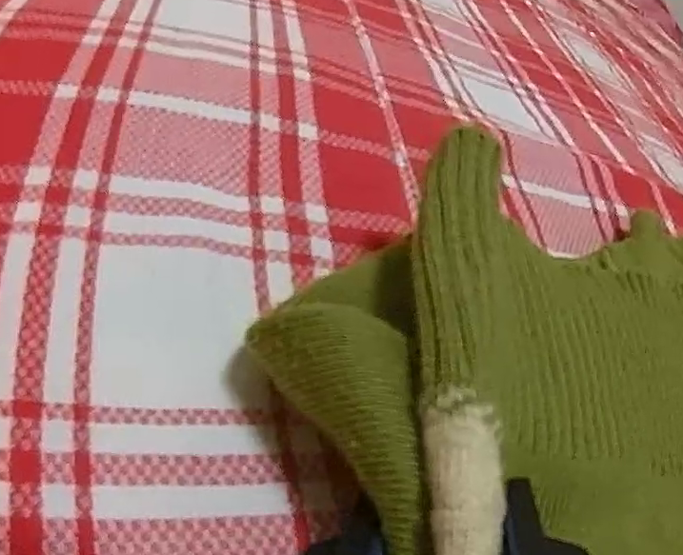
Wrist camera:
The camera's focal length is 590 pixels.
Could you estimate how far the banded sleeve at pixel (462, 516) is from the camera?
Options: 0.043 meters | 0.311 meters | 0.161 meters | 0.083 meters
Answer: 0.083 meters
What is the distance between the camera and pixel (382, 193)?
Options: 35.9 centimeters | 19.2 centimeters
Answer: 19.2 centimeters
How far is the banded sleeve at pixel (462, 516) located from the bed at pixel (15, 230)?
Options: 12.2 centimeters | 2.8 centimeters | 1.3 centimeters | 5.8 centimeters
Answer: 12.2 centimeters
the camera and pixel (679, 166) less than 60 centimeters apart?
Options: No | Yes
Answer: Yes
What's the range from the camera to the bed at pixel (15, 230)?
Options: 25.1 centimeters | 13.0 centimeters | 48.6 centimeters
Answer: 13.0 centimeters
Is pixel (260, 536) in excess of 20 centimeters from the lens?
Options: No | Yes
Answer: No
